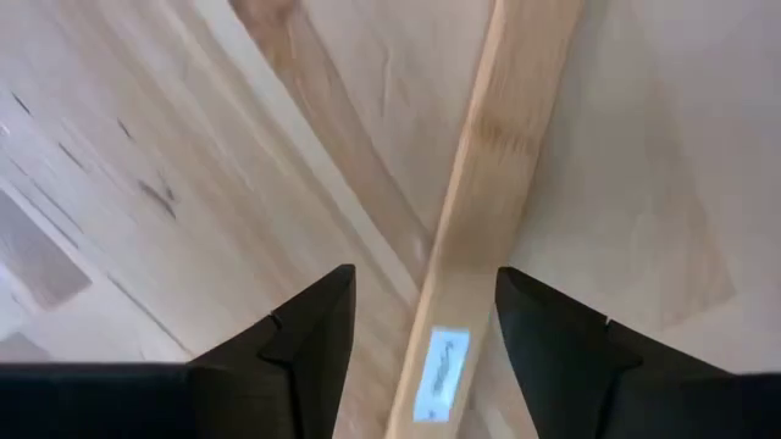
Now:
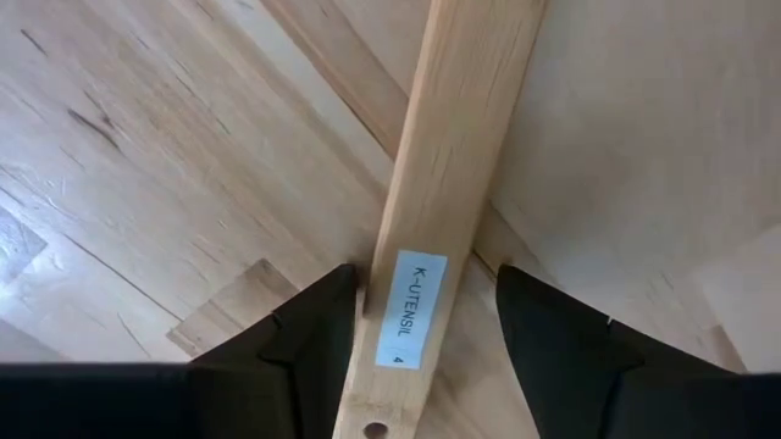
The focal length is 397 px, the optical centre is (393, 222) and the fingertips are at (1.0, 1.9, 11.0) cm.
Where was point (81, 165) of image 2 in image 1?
[138, 224]
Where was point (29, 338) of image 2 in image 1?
[43, 351]
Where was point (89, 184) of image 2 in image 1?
[141, 240]
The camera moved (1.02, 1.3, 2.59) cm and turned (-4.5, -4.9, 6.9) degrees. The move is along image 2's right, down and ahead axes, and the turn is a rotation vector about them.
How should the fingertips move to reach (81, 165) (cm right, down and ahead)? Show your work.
Same point in image 1: (138, 224)
Lens distortion: small
Without the rotation = (138, 224) rotated by (4.5, 4.9, -6.9) degrees = (184, 221)
Shift in x = 184 - 81 = 103 px
Pixels from centre = 184 - 393 = -209 px
Depth = (focal length × move right - pixels from centre × move ahead) / shift = (397 × 1.02 - (-209) × 2.59) / 103 = (404.94 - (-541.31)) / 103 = 946.25 / 103 = 9.2 cm
Right of the camera = (x - centre x) × depth / focal length = (81 - 393) × 9.2 / 397 = -7.2 cm
Down from the camera = (y - centre y) × depth / focal length = (165 - 222) × 9.2 / 397 = -1.3 cm
From the fingertips = (right, down, depth) - fingertips = (-7.2, -1.3, 9.2) - (1.0, 1.9, 11.0) = (-8.2, -3.2, -1.8) cm
Would the fingertips close on that exact spot? no
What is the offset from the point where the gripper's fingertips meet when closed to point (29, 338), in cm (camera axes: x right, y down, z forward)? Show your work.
Same point in image 1: (43, 351)
Lens distortion: small
Without the rotation = (43, 351) rotated by (4.5, 4.9, -6.9) degrees = (121, 345)
Shift in x = 121 - 29 = 92 px
Pixels from centre = 121 - 393 = -272 px
Depth = (focal length × move right - pixels from centre × move ahead) / shift = (397 × 1.02 - (-272) × 2.59) / 92 = (404.94 - (-704.48)) / 92 = 1109.42 / 92 = 12.1 cm
Right of the camera = (x - centre x) × depth / focal length = (29 - 393) × 12.1 / 397 = -11.1 cm
Down from the camera = (y - centre y) × depth / focal length = (338 - 222) × 12.1 / 397 = 3.5 cm
From the fingertips = (right, down, depth) - fingertips = (-11.1, 3.5, 12.1) - (1.0, 1.9, 11.0) = (-12.1, 1.6, 1.1) cm
Would the fingertips close on that exact spot? no
